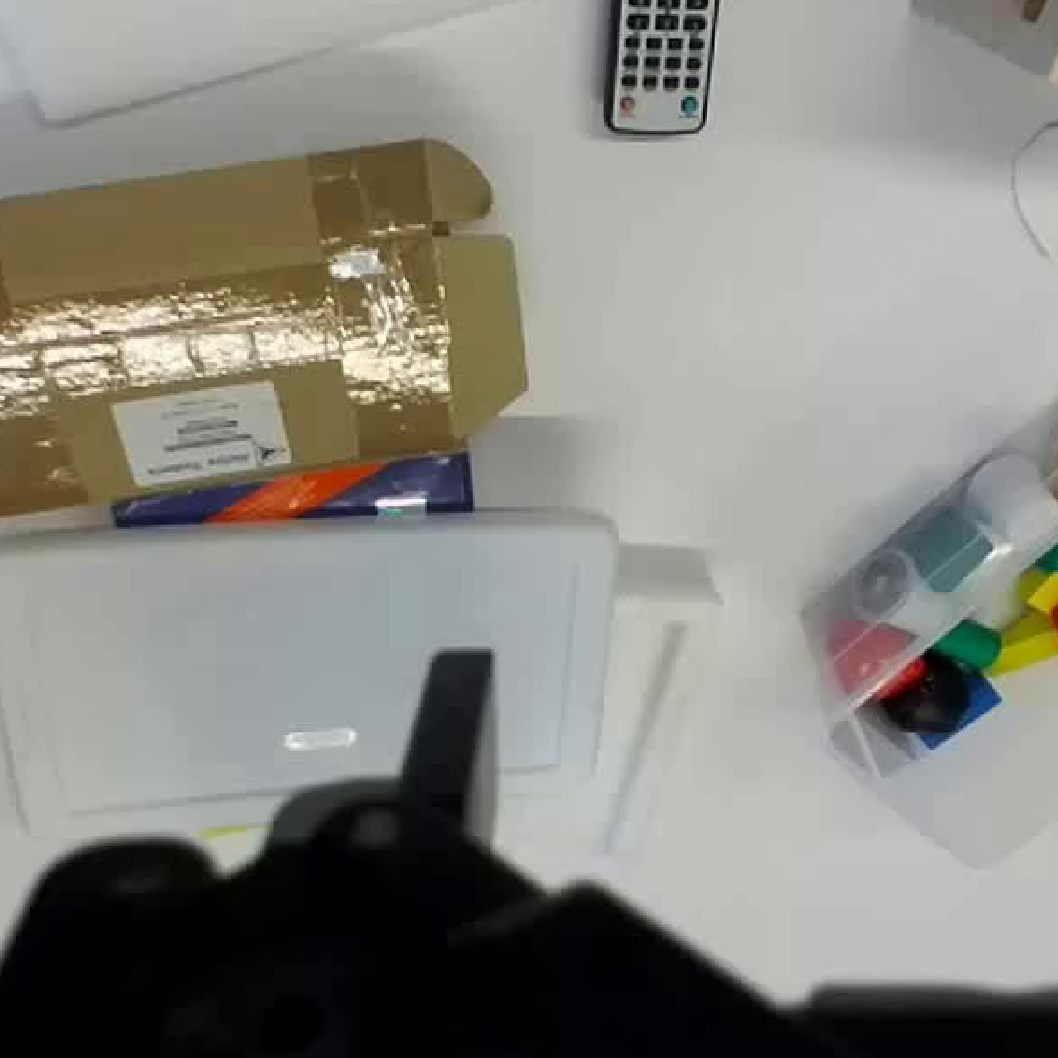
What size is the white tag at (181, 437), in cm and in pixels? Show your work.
Actual span ~ 7.8 cm
Edges: (125, 447), (284, 421)
Apparent span = sqrt((284 - 125)**2 + (447 - 421)**2) = 161 px
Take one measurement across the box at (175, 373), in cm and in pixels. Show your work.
Actual span ~ 15.3 cm
Edges: (148, 179), (192, 487)
Apparent span = sqrt((192 - 148)**2 + (487 - 179)**2) = 311 px
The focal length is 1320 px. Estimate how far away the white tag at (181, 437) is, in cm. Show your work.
Depth = focal length * actual span / apparent span = 1320 * 7.8 / 161 = 64.0 cm
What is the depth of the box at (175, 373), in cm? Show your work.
Depth = focal length * actual span / apparent span = 1320 * 15.3 / 311 = 64.9 cm
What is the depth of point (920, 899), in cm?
107.2
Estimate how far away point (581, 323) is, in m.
0.719
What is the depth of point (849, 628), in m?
0.856
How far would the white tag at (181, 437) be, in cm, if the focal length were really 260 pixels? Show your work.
Depth = focal length * actual span / apparent span = 260 * 7.8 / 161 = 12.6 cm
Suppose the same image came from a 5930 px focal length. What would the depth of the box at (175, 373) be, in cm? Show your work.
Depth = focal length * actual span / apparent span = 5930 * 15.3 / 311 = 291.7 cm
